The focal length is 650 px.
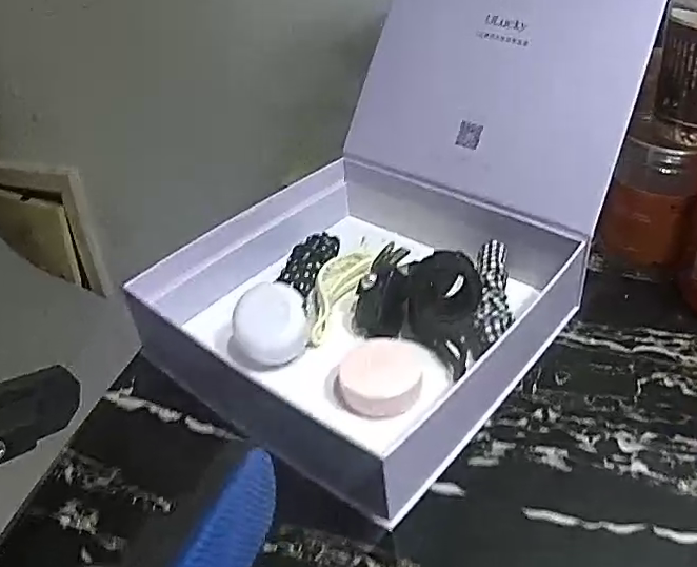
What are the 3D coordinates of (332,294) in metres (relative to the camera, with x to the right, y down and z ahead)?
(-0.012, 0.008, 0.466)

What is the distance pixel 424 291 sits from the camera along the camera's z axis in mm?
405

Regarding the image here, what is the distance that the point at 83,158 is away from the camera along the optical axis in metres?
0.906

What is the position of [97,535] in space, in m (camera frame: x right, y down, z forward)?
(-0.148, 0.139, 0.329)

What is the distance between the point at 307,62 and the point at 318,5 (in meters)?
0.066

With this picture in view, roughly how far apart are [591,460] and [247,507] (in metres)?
0.283

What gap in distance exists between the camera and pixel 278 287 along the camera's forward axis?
0.417 m

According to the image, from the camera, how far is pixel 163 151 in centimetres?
83.5

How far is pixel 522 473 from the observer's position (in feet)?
1.119

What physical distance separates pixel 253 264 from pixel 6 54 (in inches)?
26.69

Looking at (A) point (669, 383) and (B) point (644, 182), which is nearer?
(A) point (669, 383)

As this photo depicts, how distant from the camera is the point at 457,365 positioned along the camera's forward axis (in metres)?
0.400

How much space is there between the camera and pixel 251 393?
348mm

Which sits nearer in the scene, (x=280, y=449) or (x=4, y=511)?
(x=280, y=449)

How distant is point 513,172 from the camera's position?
446 mm

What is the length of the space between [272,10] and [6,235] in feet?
2.222

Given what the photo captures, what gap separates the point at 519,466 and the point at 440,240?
212 mm

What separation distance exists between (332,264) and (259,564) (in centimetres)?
23.0

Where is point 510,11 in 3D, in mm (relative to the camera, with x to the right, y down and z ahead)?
(114, -204, 443)

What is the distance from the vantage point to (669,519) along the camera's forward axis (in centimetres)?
30.1

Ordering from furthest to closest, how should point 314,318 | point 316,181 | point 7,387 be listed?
point 316,181
point 314,318
point 7,387

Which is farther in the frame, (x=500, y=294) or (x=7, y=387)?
(x=500, y=294)

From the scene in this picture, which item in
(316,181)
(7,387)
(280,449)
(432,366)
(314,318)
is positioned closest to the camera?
(7,387)
